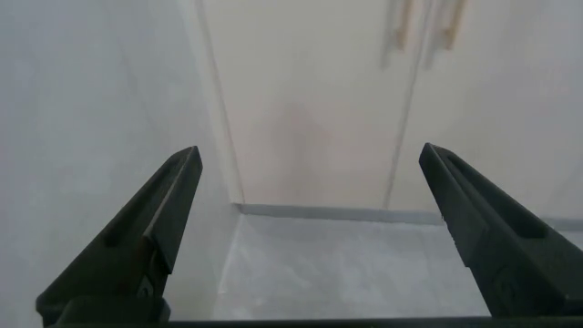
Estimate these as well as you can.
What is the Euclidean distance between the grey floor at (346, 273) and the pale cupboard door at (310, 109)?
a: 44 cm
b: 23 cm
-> a
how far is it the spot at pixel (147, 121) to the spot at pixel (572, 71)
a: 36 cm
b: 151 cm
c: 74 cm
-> c
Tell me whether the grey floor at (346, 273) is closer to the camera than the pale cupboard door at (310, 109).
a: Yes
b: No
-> b
